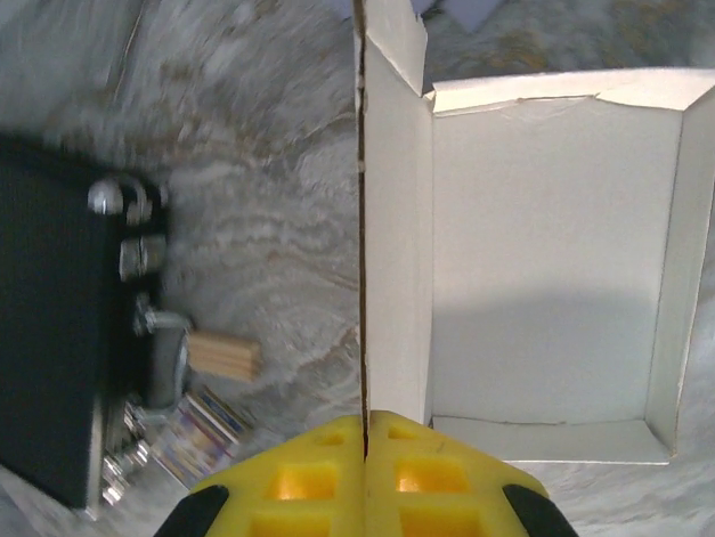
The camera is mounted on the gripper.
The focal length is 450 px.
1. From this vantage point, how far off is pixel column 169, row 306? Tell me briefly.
From where the picture was taken, pixel column 169, row 306 is about 37.9 centimeters away.
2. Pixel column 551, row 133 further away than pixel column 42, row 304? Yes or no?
no
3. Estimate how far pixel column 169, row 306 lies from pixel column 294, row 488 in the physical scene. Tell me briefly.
Going straight from pixel column 294, row 488 to pixel column 169, row 306 covers 34.1 centimeters.
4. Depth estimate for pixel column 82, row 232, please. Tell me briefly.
The depth of pixel column 82, row 232 is 30.3 centimeters.
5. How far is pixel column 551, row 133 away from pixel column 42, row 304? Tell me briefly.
Measured point to point, pixel column 551, row 133 and pixel column 42, row 304 are 37.1 centimeters apart.
